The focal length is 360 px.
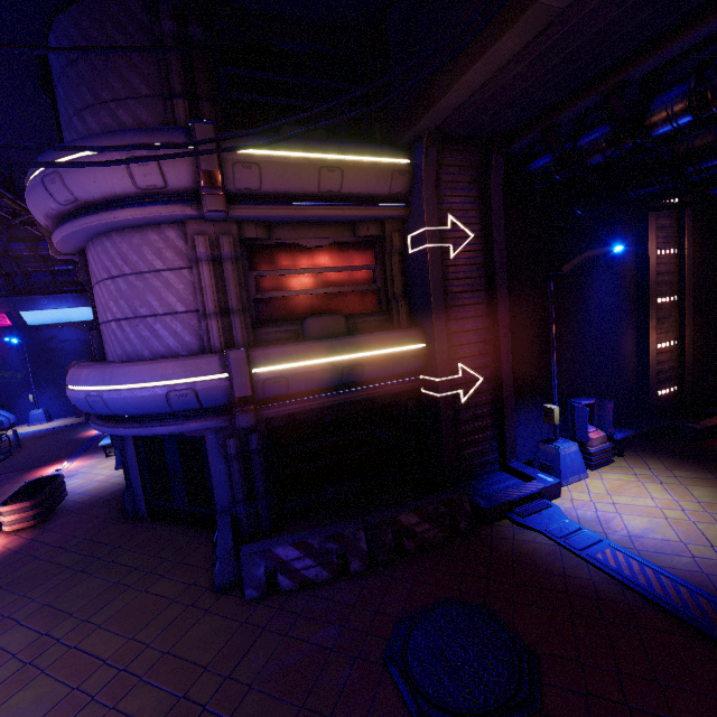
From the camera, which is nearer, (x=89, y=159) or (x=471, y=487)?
(x=89, y=159)

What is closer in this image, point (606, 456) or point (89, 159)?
point (89, 159)

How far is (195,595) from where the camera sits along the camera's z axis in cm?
720

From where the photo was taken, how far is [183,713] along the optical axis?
4.99 metres

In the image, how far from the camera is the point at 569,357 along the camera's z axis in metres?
11.7

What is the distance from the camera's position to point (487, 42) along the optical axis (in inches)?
232

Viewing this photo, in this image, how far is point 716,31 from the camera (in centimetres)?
587

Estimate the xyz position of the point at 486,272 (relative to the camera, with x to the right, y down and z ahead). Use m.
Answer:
(3.57, -2.38, 9.97)

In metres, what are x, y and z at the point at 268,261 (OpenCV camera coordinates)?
(-2.30, -2.47, 9.13)

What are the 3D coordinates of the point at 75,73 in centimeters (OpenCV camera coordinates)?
(-627, -632, 795)

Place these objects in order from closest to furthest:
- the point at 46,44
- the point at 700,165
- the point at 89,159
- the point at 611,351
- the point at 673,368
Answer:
the point at 89,159, the point at 700,165, the point at 46,44, the point at 611,351, the point at 673,368

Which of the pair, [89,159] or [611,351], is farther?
[611,351]

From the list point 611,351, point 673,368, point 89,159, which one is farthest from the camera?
point 673,368

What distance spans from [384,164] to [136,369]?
7.44 meters

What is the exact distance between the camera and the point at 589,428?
10.8 m

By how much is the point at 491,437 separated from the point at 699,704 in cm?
631

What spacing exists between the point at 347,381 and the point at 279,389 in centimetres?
174

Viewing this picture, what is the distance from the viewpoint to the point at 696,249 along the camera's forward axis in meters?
13.8

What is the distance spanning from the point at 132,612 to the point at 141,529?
3.39 meters

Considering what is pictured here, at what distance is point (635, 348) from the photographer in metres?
12.9

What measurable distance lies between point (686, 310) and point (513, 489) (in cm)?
1038

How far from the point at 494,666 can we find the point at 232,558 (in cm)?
499

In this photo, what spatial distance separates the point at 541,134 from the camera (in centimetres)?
880
